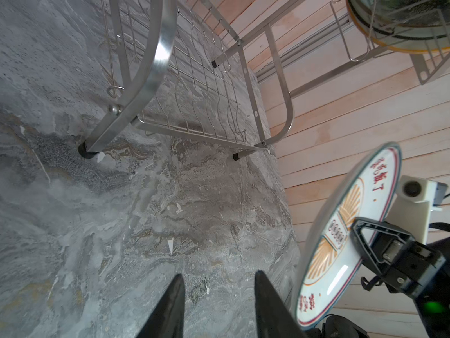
The plate at pixel x=363, y=195 sits on which side of the fingers, left or right?
a) right
b) left
Answer: a
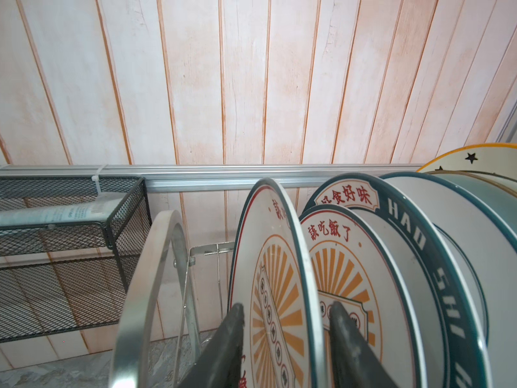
The plate at pixel x=272, y=275 sits on which side of the fingers, left or right?
a) left
b) right
Answer: a
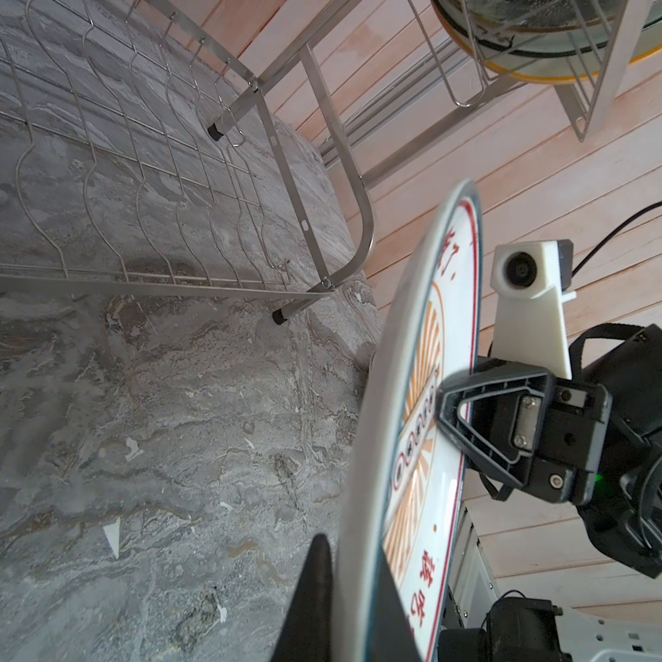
The dish rack at pixel x=65, y=161 sits on which side of the fingers, left or right?
a) left
b) right
Answer: a
